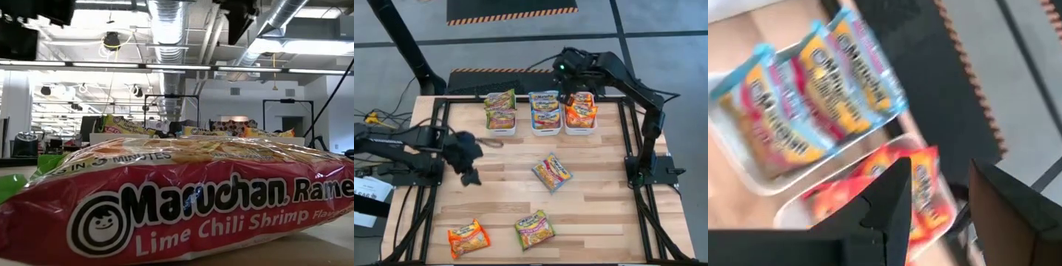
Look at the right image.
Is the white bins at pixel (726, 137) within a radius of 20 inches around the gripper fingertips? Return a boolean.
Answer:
true
